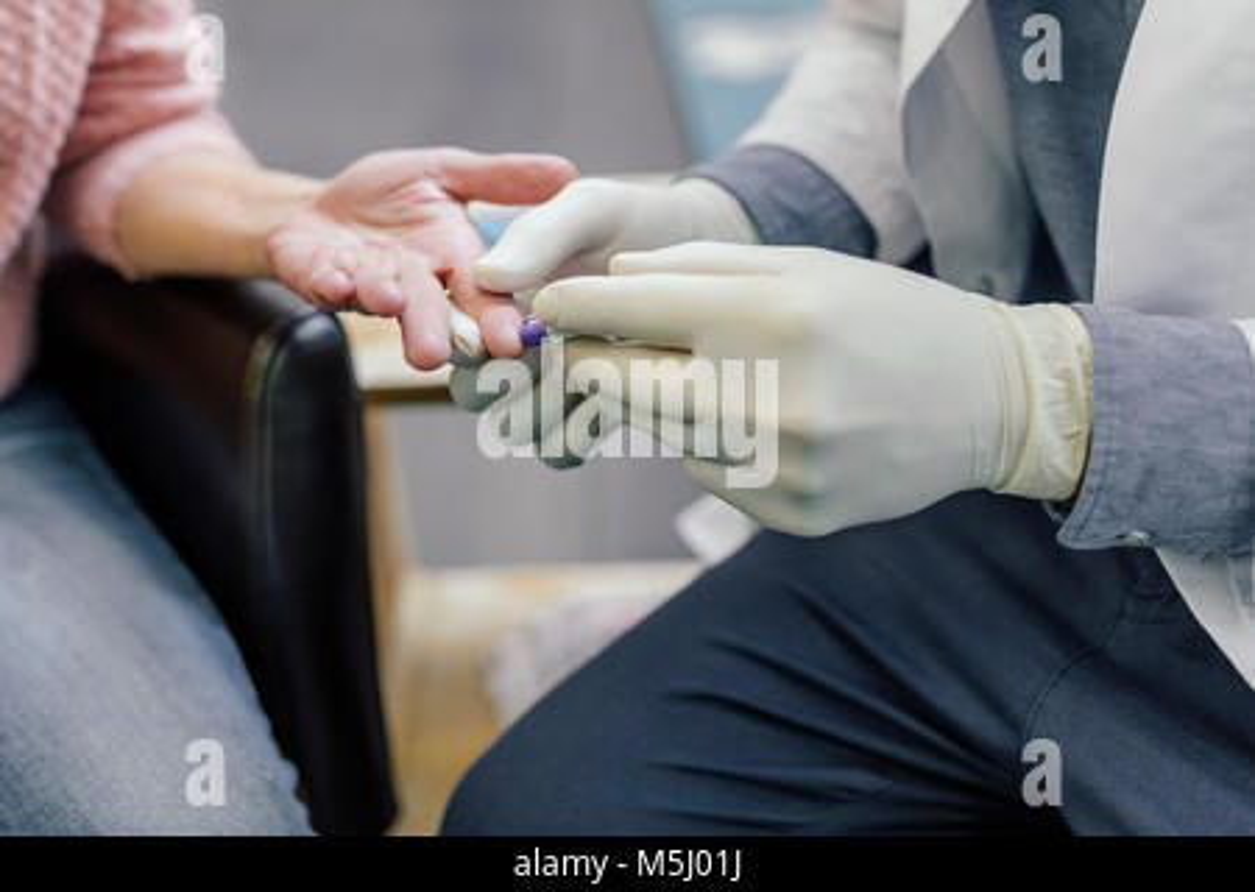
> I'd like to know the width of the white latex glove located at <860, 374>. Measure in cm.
Something like 9.4 centimetres.
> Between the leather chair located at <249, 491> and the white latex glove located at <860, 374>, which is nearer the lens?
Going with the white latex glove.
